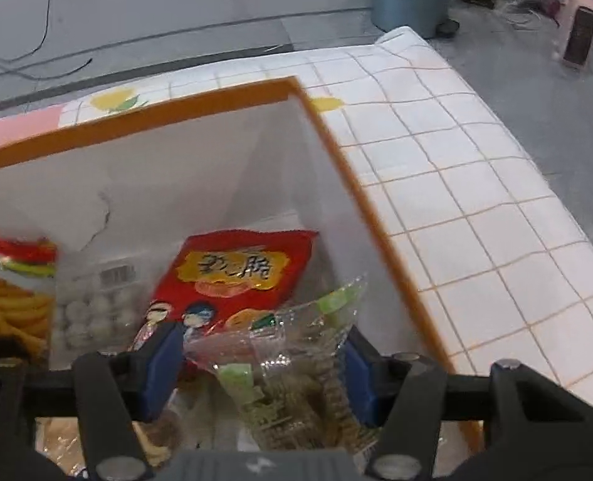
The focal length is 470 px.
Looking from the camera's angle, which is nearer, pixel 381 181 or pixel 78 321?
pixel 78 321

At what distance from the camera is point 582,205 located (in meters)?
0.916

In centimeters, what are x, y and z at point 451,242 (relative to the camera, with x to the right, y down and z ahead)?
(10.7, 0.2, 31.1)

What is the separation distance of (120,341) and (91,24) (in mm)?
1329

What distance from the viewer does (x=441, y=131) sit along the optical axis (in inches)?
15.29

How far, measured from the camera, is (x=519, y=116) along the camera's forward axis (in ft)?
3.676

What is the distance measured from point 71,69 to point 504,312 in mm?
1481

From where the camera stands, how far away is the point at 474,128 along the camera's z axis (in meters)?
0.392

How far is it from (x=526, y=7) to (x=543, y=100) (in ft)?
2.537

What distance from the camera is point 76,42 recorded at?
1267 mm

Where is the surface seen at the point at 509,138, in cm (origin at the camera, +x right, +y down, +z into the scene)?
(19.3, -8.9, 38.2)

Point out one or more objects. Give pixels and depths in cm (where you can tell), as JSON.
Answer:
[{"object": "red snack bag", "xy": [237, 283]}, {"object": "white tiled cloth", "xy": [488, 227], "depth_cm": 32.0}]

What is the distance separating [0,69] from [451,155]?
1481mm

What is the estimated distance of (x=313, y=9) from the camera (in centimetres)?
140.0

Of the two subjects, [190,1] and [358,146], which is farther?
[190,1]

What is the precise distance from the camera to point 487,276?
11.49 inches

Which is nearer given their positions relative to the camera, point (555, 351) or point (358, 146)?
point (555, 351)

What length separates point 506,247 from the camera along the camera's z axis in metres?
0.307
